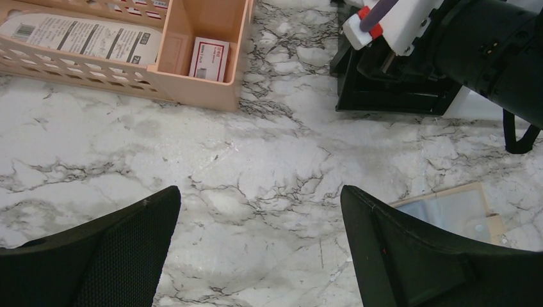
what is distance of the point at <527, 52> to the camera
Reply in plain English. The camera is separated from the point at <527, 52> by 167 mm.
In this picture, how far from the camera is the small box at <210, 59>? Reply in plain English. From the viewpoint of this photo, the small box at <210, 59> is 300 mm away.
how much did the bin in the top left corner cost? Can't tell the price from a photo.
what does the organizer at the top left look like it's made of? Molded plastic
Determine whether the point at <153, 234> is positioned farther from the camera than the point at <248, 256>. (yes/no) no
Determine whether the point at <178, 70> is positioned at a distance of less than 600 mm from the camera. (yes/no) yes
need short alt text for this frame Gripper view over a marble-patterned surface with an organizer at the top left and dark equipment at the top right.
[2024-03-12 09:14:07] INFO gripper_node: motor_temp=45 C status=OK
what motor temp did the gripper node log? 45 C
